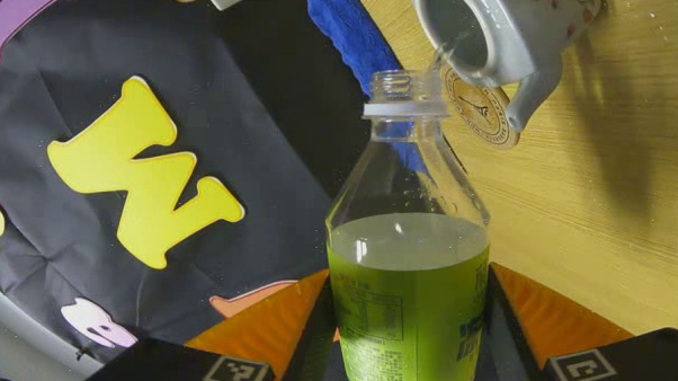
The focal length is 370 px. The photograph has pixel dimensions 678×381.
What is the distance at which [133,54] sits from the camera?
1.609 ft

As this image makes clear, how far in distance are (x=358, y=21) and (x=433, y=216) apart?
0.359 meters

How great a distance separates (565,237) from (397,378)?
0.284 m

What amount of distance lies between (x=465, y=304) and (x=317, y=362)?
5.0 centimetres

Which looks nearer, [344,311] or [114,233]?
[344,311]

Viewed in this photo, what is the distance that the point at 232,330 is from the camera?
0.097 meters

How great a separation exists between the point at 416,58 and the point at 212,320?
2.337ft

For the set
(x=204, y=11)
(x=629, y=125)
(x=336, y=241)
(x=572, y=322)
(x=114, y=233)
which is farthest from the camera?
(x=114, y=233)

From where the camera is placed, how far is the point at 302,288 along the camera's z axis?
0.414 ft

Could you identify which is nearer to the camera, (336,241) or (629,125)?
(336,241)

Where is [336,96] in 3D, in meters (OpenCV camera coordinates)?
(-0.007, -0.173, 0.571)

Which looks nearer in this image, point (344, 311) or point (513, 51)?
point (513, 51)

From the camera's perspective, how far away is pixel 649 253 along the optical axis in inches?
7.55

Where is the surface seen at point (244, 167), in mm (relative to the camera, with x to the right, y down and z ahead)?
(-158, -39, 590)

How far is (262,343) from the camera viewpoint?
92 millimetres

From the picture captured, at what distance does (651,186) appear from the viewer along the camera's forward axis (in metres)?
0.150

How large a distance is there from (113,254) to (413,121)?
0.741 meters

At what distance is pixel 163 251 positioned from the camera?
0.635 m

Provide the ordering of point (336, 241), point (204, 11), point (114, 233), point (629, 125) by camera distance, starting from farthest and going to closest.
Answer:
point (114, 233) → point (204, 11) → point (629, 125) → point (336, 241)

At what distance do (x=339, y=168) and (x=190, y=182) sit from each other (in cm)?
26.0

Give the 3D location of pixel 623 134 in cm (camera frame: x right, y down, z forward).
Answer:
(15.1, -2.7, 14.7)

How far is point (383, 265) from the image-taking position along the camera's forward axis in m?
0.100

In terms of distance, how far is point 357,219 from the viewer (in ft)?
0.351
